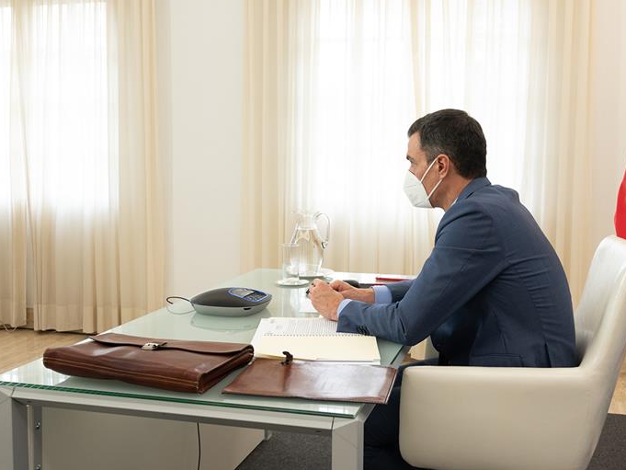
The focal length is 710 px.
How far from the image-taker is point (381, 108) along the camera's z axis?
4076 mm

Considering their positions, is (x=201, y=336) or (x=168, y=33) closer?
(x=201, y=336)

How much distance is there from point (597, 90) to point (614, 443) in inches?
75.0

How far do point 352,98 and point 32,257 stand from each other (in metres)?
2.42

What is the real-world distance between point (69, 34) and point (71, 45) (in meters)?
0.07

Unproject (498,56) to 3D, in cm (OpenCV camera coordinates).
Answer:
(103, -99, 388)

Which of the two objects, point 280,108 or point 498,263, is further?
point 280,108

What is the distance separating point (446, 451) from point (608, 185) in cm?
265

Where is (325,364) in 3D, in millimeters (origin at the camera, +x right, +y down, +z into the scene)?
(30, 290, 1601)

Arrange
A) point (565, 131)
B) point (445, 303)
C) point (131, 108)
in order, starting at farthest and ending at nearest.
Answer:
point (131, 108) → point (565, 131) → point (445, 303)

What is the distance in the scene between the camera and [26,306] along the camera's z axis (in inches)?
193

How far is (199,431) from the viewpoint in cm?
243

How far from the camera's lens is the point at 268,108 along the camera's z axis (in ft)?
14.1

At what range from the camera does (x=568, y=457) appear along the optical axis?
5.52 ft

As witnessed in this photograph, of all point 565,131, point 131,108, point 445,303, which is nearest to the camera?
point 445,303

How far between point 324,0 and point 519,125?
1359 mm

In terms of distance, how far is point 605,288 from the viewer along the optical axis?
1.92 metres

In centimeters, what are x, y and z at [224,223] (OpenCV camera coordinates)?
(-56, -8, 454)

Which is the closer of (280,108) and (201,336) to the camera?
(201,336)

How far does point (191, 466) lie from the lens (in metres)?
2.39

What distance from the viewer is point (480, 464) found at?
5.61ft

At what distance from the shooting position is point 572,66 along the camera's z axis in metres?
3.78

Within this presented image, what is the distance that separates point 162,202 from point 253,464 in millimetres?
2239
